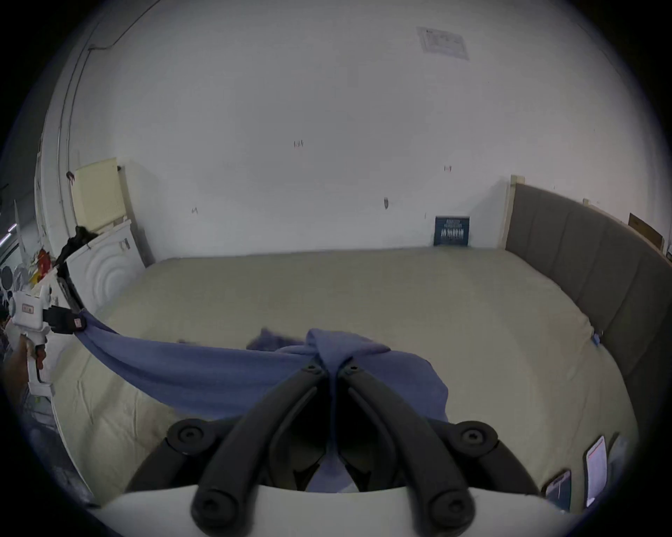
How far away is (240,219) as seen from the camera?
0.871 m

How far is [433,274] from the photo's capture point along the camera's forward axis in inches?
23.02

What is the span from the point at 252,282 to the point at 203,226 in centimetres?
56.9

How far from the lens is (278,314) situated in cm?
48.8

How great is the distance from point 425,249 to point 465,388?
2.077ft

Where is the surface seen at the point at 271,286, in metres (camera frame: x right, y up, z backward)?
(-0.210, -0.056, -0.620)

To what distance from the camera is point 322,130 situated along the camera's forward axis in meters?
0.659

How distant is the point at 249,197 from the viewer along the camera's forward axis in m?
0.816

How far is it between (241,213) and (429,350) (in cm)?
91.7

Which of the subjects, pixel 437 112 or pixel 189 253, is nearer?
pixel 437 112

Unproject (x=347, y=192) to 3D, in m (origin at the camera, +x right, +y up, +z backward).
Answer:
(0.047, 0.314, -0.776)

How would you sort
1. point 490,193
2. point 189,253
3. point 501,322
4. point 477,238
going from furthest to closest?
point 189,253
point 477,238
point 490,193
point 501,322

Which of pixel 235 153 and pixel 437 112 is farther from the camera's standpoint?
pixel 235 153

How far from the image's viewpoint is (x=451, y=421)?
20.9 centimetres

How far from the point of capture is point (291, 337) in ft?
1.339

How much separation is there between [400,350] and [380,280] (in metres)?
0.269

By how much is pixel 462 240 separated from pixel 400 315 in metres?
0.620

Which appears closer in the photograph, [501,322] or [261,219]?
[501,322]

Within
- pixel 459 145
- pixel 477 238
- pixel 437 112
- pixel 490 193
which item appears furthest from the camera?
pixel 477 238

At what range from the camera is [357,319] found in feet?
1.476

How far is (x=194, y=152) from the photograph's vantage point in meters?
0.709

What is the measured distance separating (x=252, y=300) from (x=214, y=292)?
0.610 ft

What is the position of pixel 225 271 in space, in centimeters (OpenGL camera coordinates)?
(-46.8, -1.2, -76.4)
